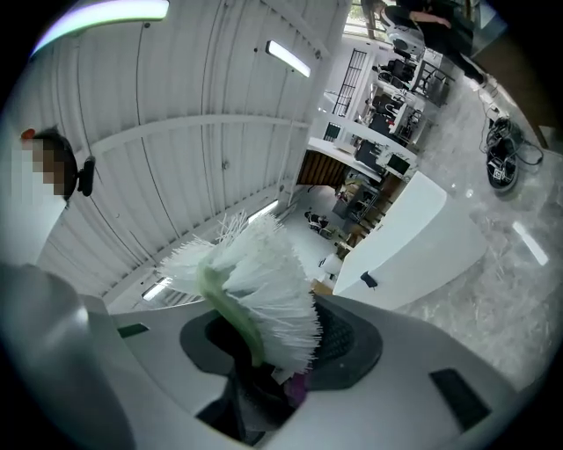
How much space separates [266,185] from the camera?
10.963 feet

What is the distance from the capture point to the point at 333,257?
3.49 meters

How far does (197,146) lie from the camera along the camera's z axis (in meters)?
1.39

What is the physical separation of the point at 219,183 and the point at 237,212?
0.72 m

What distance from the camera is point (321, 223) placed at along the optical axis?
3.96m

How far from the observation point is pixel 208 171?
68.91 inches

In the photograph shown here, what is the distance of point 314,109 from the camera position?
265.0 centimetres

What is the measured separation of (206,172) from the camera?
68.27 inches

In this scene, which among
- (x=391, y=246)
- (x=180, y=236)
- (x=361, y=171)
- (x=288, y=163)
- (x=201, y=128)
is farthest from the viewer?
(x=288, y=163)

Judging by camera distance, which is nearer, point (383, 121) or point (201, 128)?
point (201, 128)

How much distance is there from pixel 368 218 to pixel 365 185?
0.91 meters

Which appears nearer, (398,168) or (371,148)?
(398,168)

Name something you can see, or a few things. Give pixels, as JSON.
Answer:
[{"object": "brush", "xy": [259, 281]}]

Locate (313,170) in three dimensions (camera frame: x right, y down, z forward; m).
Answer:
(1.047, -1.789, 4.198)

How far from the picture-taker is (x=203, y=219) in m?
2.16

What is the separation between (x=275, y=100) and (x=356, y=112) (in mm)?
6976

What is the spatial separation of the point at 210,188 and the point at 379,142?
350.4 centimetres

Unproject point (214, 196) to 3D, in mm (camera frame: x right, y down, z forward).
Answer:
(-1165, -482, 2114)
